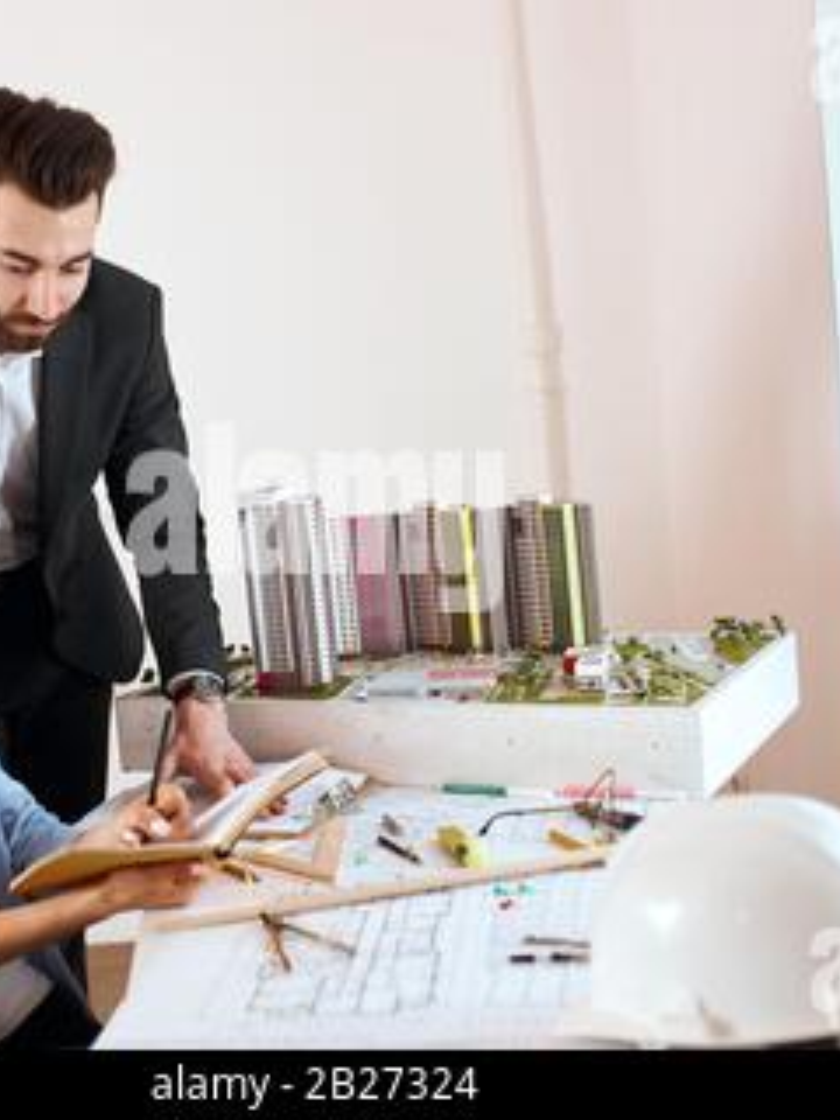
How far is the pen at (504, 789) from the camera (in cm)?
118.0
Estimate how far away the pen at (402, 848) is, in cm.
105.7
